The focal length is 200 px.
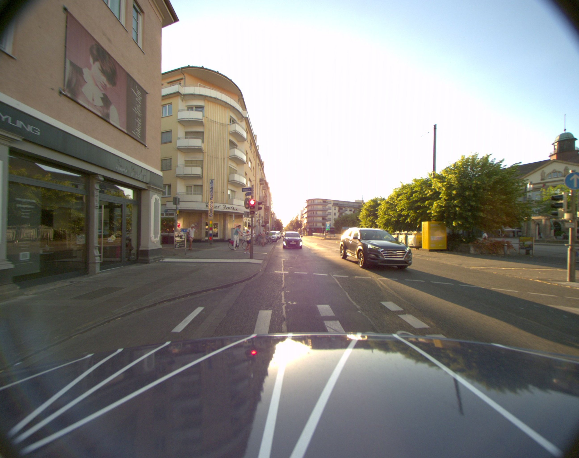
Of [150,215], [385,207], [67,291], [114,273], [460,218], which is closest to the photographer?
[67,291]

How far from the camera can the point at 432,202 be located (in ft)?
55.4

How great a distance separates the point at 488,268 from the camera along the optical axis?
32.7 feet

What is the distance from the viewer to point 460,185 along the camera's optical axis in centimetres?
1455

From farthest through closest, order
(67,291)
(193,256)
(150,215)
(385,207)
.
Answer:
1. (385,207)
2. (193,256)
3. (150,215)
4. (67,291)

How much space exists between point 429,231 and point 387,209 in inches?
371

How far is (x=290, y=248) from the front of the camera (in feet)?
62.5

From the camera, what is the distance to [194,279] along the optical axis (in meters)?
6.56

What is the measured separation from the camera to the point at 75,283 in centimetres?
564

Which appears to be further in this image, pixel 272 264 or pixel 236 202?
pixel 236 202

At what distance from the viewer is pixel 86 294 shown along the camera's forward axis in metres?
4.85

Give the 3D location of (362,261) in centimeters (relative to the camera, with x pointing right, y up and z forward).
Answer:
(289, -120, 817)

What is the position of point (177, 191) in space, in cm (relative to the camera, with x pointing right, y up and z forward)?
(-1281, 451, 2307)

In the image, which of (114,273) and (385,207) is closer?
(114,273)

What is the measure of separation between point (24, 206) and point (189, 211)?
762 inches

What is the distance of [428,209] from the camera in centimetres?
1763

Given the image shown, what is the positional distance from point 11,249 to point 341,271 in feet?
29.5

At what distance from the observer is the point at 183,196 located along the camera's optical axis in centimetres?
2244

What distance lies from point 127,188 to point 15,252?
11.5 feet

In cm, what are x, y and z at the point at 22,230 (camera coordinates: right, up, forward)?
(-605, 1, 458)

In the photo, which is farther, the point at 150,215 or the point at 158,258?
the point at 158,258

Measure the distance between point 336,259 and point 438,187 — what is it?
11.0m

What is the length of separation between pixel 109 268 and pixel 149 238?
1.73 metres
